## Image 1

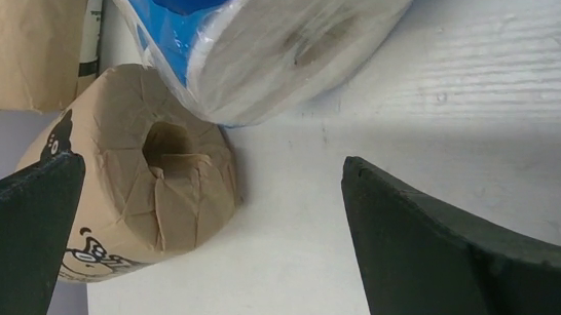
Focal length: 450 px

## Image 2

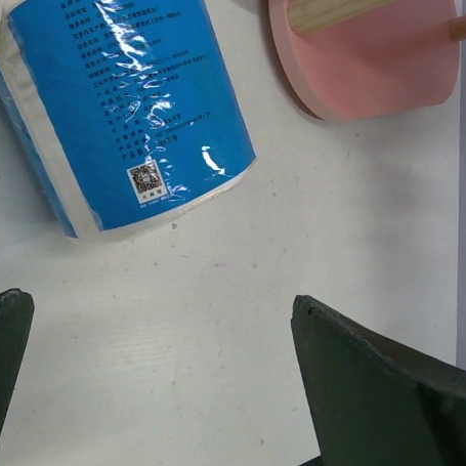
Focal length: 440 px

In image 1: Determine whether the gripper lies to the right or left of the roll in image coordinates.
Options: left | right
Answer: right
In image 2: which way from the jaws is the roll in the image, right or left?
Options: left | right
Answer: left
